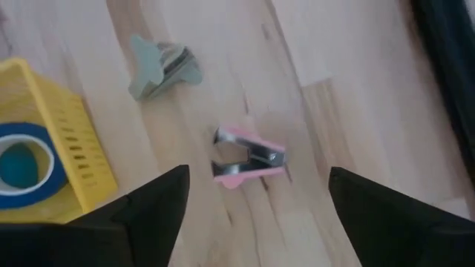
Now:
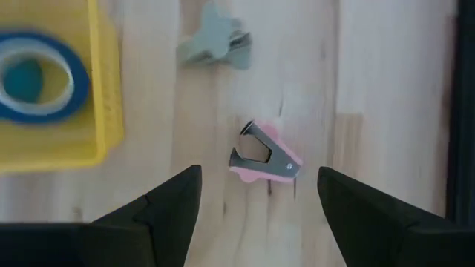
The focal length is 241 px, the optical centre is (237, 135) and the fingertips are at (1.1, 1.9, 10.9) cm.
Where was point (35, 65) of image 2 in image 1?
[26, 150]
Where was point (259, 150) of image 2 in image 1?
[238, 151]
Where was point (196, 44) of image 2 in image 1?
[140, 80]
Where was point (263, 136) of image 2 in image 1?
[236, 139]
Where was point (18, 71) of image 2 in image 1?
[6, 160]
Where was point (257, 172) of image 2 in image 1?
[241, 174]
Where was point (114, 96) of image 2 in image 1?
[91, 153]
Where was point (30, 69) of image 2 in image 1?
[20, 155]
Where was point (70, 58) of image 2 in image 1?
[41, 135]
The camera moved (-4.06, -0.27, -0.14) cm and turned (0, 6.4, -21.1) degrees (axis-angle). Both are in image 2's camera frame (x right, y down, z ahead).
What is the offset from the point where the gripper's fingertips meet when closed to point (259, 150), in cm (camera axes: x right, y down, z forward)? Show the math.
In image 1: (238, 151)
Lens distortion: small
Corrected for the turn = (238, 151) rotated by (0, -6.4, 21.1) degrees = (206, 145)
Disparity in x = 206 − 259 = -53 px
Pixels from centre = 206 − 237 = -31 px
Depth = (focal length × move right − pixels from centre × move ahead) ÷ disparity = (241 × (-4.06) − (-31) × (-0.14)) ÷ (-53) = (-978.46 − 4.34) ÷ (-53) = -982.8 ÷ (-53) = 18.5 cm
Right of the camera = (x − centre x) × depth ÷ focal length = (259 − 237) × 18.5 ÷ 241 = 1.7 cm
Down from the camera = (y − centre y) × depth ÷ focal length = (150 − 135) × 18.5 ÷ 241 = 1.2 cm
Offset = (right, down, depth) − fingertips = (1.7, 1.2, 18.5) − (1.1, 1.9, 10.9) = (0.6, -0.7, 7.6) cm
Is that point where the fingertips would close? no
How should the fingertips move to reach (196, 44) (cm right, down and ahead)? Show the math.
In image 1: (140, 80)
Lens distortion: small
Corrected for the turn = (140, 80) rotated by (0, -6.4, 21.1) degrees = (136, 40)
Disparity in x = 136 − 196 = -60 px
Pixels from centre = 136 − 237 = -101 px
Depth = (focal length × move right − pixels from centre × move ahead) ÷ disparity = (241 × (-4.06) − (-101) × (-0.14)) ÷ (-60) = (-978.46 − 14.14) ÷ (-60) = -992.6 ÷ (-60) = 16.5 cm
Right of the camera = (x − centre x) × depth ÷ focal length = (196 − 237) × 16.5 ÷ 241 = -2.8 cm
Down from the camera = (y − centre y) × depth ÷ focal length = (44 − 135) × 16.5 ÷ 241 = -6.2 cm
Offset = (right, down, depth) − fingertips = (-2.8, -6.2, 16.5) − (1.1, 1.9, 10.9) = (-3.9, -8.1, 5.6) cm
Is that point where the fingertips would close? no
